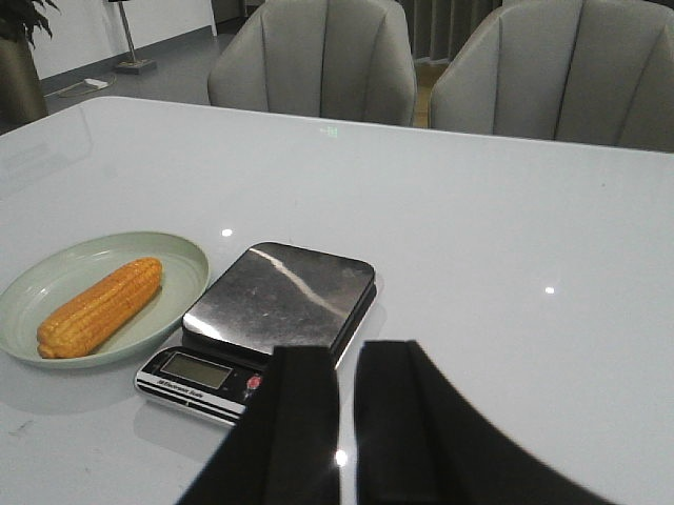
please estimate depth for the plate
(Unit: cm) Just the number. -> 57
I'd like to know the distance between the surface at (17,409) and the corn at (100,307). (Unit: cm) Just the number. -> 10
